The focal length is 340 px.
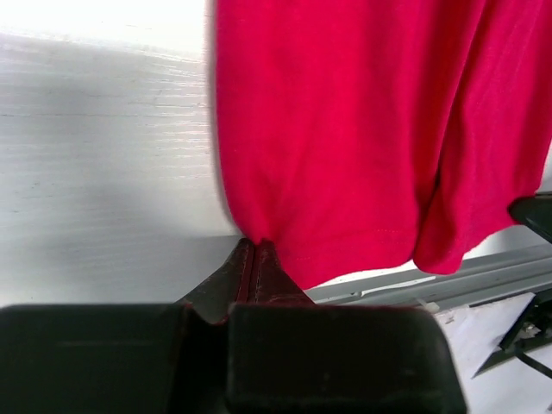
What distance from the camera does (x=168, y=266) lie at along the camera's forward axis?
140 millimetres

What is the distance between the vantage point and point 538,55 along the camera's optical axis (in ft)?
0.519

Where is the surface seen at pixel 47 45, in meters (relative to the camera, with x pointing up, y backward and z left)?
(0.045, -0.091, 0.060)

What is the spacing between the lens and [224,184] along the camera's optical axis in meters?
0.129

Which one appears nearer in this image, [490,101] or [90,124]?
[90,124]

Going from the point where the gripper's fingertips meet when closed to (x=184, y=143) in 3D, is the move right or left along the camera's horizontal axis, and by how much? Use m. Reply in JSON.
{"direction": "left", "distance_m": 0.025}

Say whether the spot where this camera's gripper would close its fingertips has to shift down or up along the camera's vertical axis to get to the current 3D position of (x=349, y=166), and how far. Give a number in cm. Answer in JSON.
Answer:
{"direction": "up", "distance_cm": 3.5}

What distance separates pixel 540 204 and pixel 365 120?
142mm

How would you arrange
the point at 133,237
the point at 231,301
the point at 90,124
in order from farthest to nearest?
the point at 133,237, the point at 90,124, the point at 231,301

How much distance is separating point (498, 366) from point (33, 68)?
0.485 m

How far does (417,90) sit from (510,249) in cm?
19.0

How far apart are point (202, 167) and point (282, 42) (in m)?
0.051

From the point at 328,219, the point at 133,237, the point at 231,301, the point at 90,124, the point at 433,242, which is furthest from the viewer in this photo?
the point at 433,242

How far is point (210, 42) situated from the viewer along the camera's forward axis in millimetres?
107

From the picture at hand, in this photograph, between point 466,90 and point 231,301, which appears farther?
point 466,90

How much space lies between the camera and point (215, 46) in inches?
4.23

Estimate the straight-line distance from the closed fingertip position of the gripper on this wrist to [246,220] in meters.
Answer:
0.020

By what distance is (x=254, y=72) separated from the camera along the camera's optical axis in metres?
0.110

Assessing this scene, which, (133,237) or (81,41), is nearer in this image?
(81,41)

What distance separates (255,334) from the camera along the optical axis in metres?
0.033

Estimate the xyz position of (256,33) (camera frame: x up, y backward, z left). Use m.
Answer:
(0.055, -0.105, 0.004)

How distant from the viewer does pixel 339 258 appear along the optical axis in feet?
0.539

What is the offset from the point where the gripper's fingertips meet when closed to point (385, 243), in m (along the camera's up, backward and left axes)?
(0.000, -0.021, -0.064)

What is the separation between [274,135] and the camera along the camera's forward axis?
0.123 meters

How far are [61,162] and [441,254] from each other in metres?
0.170

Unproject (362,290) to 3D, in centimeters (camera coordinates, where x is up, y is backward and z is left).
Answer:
(-4.9, -20.6, -5.7)

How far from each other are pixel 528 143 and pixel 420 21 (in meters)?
0.109
